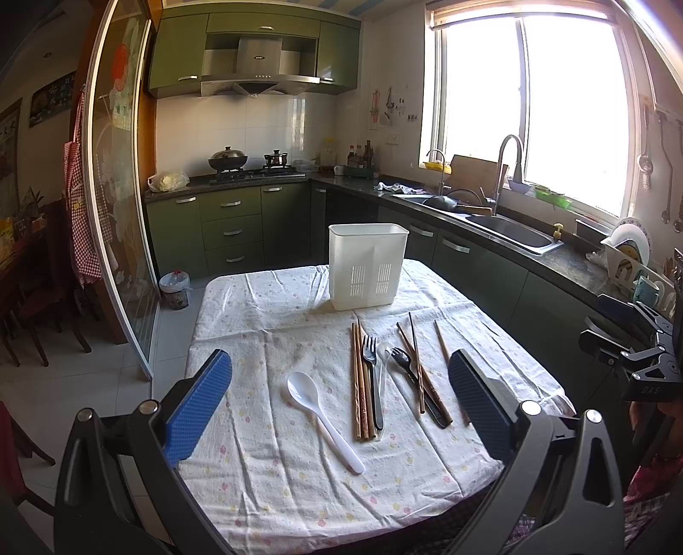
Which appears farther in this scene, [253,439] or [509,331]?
[509,331]

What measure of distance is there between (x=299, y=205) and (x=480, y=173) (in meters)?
1.34

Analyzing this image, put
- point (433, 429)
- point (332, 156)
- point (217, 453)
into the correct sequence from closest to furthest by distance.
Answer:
point (217, 453) < point (433, 429) < point (332, 156)

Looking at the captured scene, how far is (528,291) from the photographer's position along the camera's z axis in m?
0.65

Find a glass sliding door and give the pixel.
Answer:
(115, 192)

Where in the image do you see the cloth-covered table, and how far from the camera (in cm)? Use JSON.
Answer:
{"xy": [265, 490], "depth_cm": 20.3}

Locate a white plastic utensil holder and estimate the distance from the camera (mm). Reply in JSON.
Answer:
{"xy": [368, 265], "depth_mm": 481}

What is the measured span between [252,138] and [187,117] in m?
0.66

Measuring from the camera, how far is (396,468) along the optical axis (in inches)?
9.31

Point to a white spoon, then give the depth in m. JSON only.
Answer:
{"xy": [322, 416], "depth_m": 0.298}

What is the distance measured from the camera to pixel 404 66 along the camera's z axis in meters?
1.44

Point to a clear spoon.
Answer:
(383, 363)

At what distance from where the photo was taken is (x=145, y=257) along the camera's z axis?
4.614 ft

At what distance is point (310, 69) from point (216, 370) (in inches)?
96.06

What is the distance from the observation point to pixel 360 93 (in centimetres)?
191.0

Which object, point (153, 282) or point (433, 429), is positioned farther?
point (153, 282)

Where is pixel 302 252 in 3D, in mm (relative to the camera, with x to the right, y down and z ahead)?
(-314, -230, 2201)

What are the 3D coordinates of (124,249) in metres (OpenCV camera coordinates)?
(-1.130, -0.160, 1.039)

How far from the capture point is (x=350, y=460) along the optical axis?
0.25 m

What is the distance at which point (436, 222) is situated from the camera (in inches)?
37.34

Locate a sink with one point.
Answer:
(512,232)

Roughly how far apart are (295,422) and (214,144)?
2339mm

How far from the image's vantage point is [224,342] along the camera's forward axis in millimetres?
412
